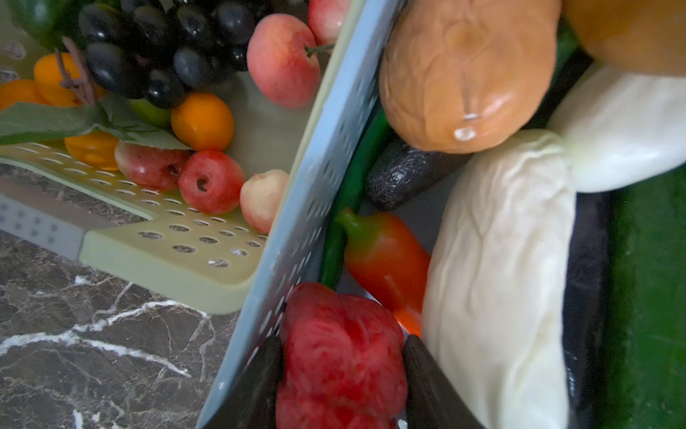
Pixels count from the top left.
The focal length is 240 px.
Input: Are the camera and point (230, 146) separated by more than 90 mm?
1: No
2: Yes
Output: 2
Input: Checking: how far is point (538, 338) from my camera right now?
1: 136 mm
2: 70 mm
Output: 2
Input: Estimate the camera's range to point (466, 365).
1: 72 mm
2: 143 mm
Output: 1
